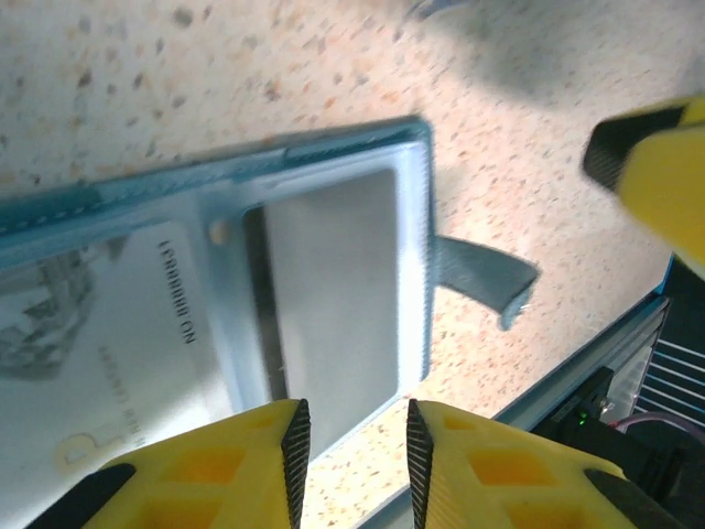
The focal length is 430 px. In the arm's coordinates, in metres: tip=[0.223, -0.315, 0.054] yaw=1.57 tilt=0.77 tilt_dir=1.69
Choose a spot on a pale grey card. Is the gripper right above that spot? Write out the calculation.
Pale grey card: pixel (331, 292)
Where the gripper would land: (276, 360)
Error right in the picture ≈ 0.020 m
Error up in the picture ≈ 0.013 m
Picture right, in the arm's axes = (cos(yaw), sin(yaw)) = (cos(1.57), sin(1.57)) = (0.001, 1.000)
Picture up, in the arm's axes = (-sin(yaw), cos(yaw)) = (-1.000, 0.001)
Move = error right · picture right + error up · picture up = 0.020 · (0.001, 1.000) + 0.013 · (-1.000, 0.001) = (-0.013, 0.020) m
Target = tip + move = (0.223, -0.315) + (-0.013, 0.020) = (0.210, -0.295) m
Length of the move = √((-0.013)² + 0.020²) = 0.024 m
Lined up (within 0.02 m)? 0.024 ≥ 0.02, so no
